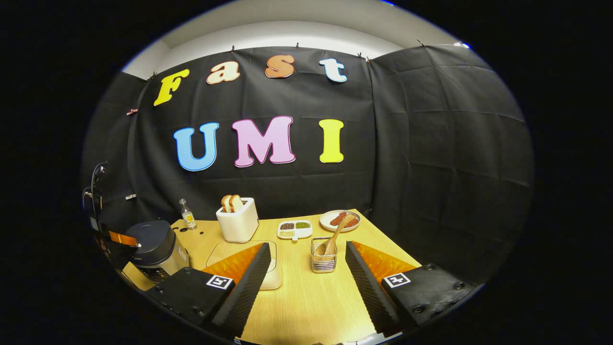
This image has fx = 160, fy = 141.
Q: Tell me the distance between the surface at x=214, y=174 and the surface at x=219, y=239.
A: 410 mm
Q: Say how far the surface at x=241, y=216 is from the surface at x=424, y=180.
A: 1050 mm
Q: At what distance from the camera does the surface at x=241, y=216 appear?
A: 544 mm
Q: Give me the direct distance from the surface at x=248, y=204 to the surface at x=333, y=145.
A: 654 mm
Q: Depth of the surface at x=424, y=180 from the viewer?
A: 780 mm
